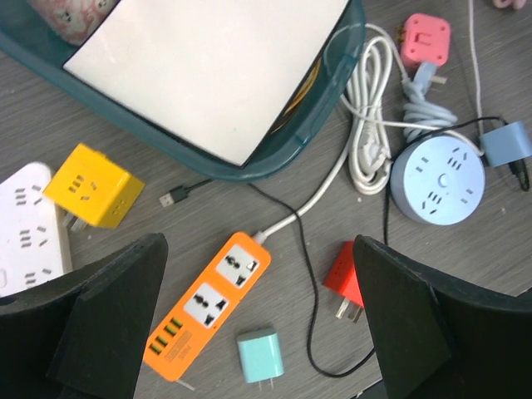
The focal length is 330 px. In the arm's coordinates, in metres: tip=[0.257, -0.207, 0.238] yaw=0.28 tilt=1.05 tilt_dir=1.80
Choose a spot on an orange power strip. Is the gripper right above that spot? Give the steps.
Orange power strip: at (208, 303)
Going straight down, the gripper lands at: (244, 250)
Gap right in the image ≈ -0.035 m
Gap up in the image ≈ -0.053 m
Image right, in the arm's axes = (cos(yaw), sin(yaw)) = (cos(0.28), sin(0.28)) = (0.961, 0.276)
Image up, in the arm's axes = (-sin(yaw), cos(yaw)) = (-0.276, 0.961)
Move = gap right × image right + gap up × image up = -0.035 × (0.961, 0.276) + (-0.053) × (-0.276, 0.961) = (-0.019, -0.061) m
Goal = tip + move = (0.257, -0.207) + (-0.019, -0.061) = (0.238, -0.268) m
Distance to move = √((-0.019)² + (-0.061)²) = 0.064 m
Lined up (within 0.02 m)? 0.064 ≥ 0.02, so no
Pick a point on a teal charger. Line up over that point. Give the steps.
Teal charger: at (261, 357)
Going straight down, the gripper lands at: (244, 250)
Gap right in the image ≈ 0.018 m
Gap up in the image ≈ -0.106 m
Image right, in the arm's axes = (cos(yaw), sin(yaw)) = (cos(0.28), sin(0.28)) = (0.961, 0.276)
Image up, in the arm's axes = (-sin(yaw), cos(yaw)) = (-0.276, 0.961)
Move = gap right × image right + gap up × image up = 0.018 × (0.961, 0.276) + (-0.106) × (-0.276, 0.961) = (0.047, -0.097) m
Goal = tip + move = (0.257, -0.207) + (0.047, -0.097) = (0.304, -0.304) m
Distance to move = √(0.047² + (-0.097)²) = 0.108 m
Lined up before the move (within 0.02 m)? 0.108 ≥ 0.02, so no
